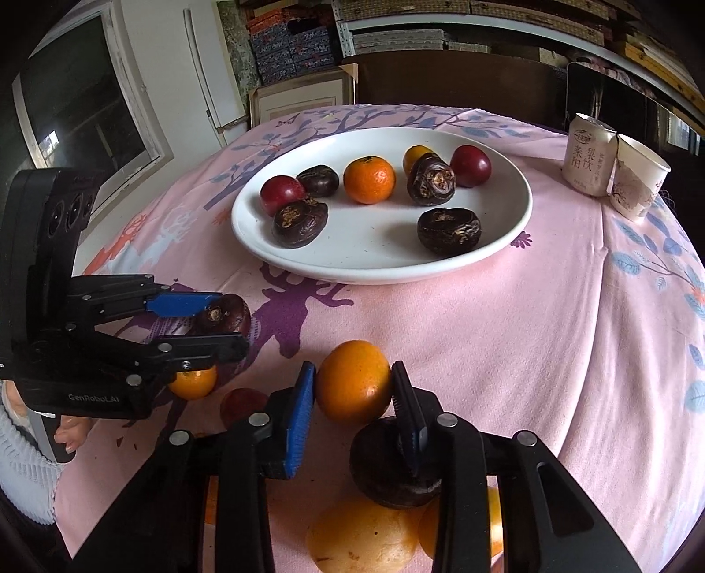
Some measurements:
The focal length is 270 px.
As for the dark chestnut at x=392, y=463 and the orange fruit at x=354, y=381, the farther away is the orange fruit.
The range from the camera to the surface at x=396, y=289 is 172 mm.
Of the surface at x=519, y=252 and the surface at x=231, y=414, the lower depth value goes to the surface at x=231, y=414.
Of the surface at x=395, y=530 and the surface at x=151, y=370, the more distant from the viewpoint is the surface at x=151, y=370.
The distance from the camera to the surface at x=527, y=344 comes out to 132 mm.
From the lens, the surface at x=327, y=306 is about 174 mm away.
